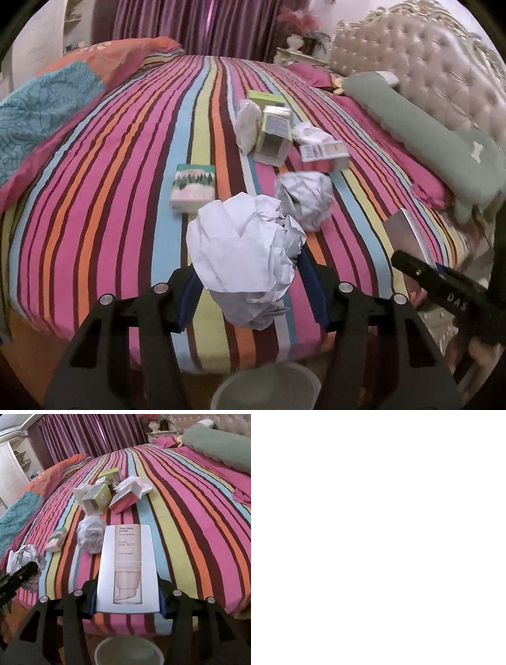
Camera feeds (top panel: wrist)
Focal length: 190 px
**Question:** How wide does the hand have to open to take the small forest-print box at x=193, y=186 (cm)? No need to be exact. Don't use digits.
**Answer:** five centimetres

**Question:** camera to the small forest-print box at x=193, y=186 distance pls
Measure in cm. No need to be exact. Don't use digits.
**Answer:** twenty-two centimetres

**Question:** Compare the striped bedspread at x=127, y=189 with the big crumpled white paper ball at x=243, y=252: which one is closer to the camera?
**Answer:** the big crumpled white paper ball

